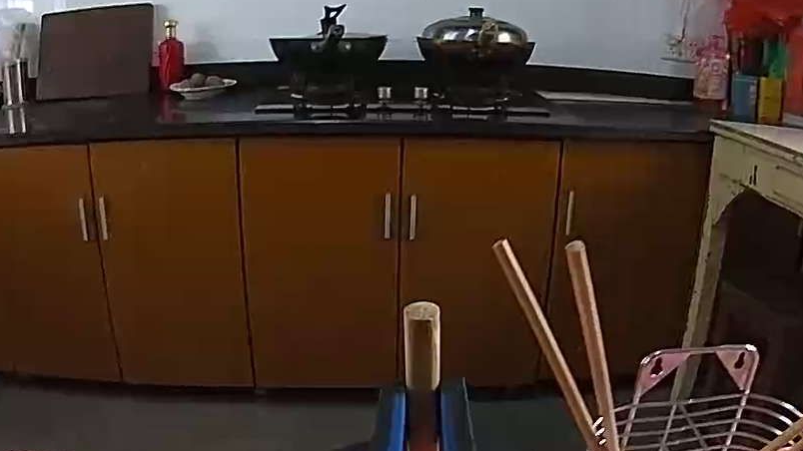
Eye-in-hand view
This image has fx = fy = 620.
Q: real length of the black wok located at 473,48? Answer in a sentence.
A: I'd guess 0.297 meters.
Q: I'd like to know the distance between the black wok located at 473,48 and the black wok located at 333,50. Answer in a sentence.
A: I get 0.348 meters.
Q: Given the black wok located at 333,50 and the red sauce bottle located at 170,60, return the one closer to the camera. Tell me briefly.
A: Should be the black wok.
